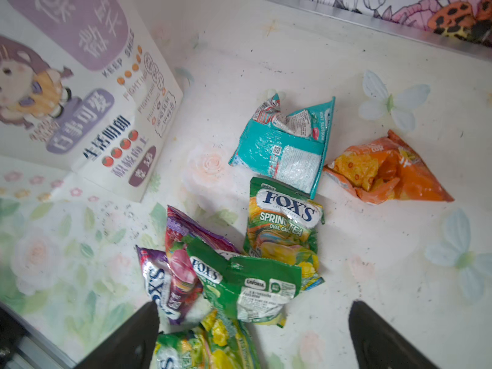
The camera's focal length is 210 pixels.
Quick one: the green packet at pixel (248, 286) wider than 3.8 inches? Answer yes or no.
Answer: No
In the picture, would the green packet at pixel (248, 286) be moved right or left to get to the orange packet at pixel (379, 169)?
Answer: Right
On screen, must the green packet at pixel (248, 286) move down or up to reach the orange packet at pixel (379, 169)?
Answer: Up
